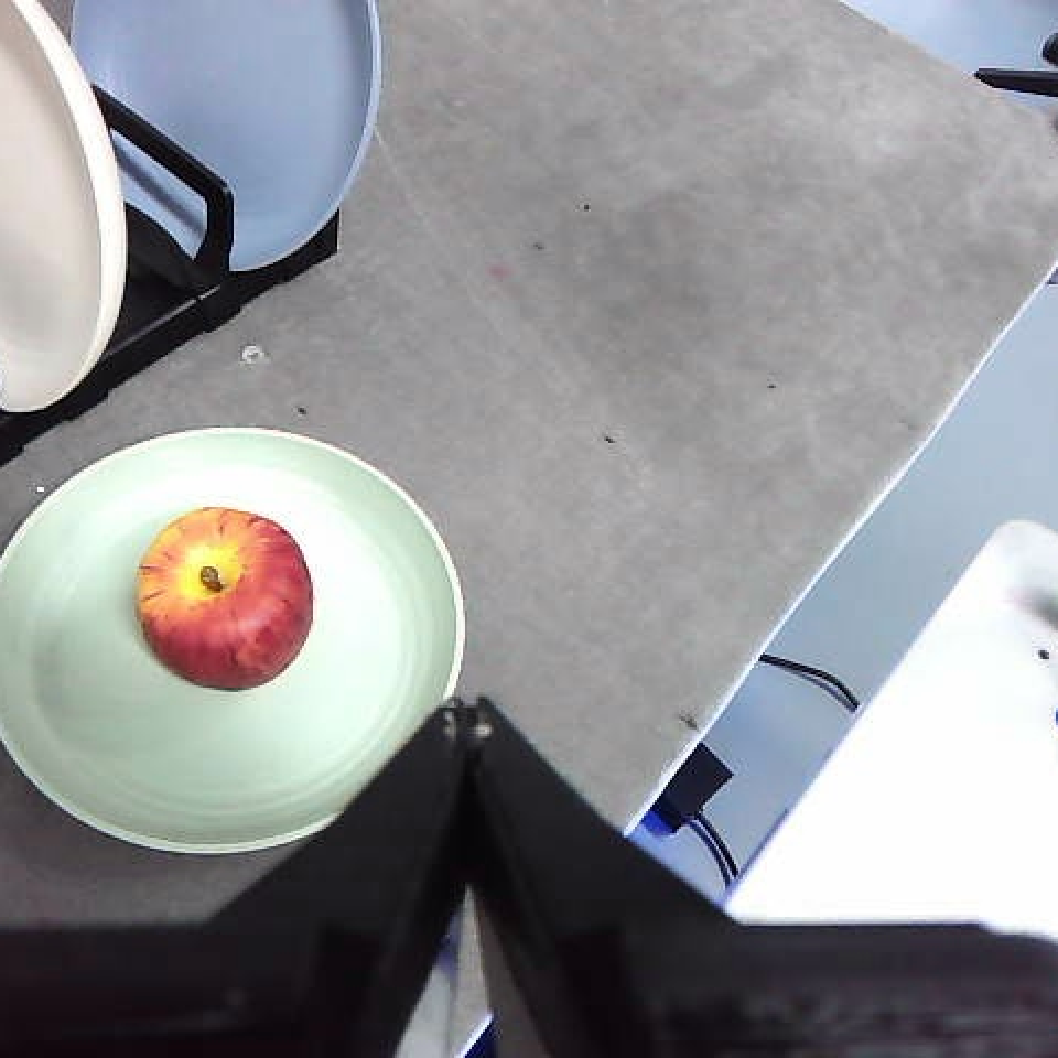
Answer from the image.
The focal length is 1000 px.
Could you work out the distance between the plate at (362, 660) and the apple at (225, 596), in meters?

Roughly 0.081 m

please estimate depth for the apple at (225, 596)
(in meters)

Roughly 0.385 m

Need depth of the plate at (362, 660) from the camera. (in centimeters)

Roughly 44.3 cm

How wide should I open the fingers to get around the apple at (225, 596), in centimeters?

Roughly 6.7 cm

